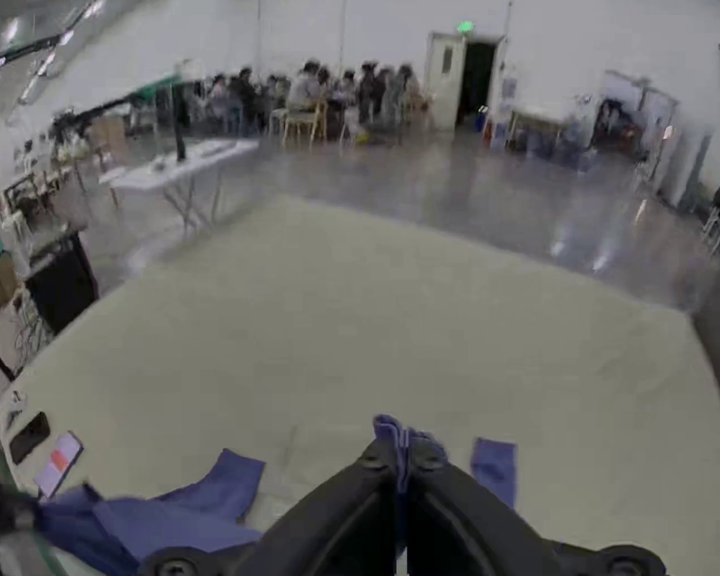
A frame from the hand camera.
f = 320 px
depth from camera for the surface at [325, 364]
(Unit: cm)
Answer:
68.3 centimetres
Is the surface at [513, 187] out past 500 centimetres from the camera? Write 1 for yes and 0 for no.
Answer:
0
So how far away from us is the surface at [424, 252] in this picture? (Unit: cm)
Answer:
106.0 centimetres
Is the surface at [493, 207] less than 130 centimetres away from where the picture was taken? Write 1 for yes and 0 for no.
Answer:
0
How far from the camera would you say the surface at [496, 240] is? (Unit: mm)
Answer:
2194 millimetres
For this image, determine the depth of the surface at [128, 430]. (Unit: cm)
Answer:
52.2 centimetres
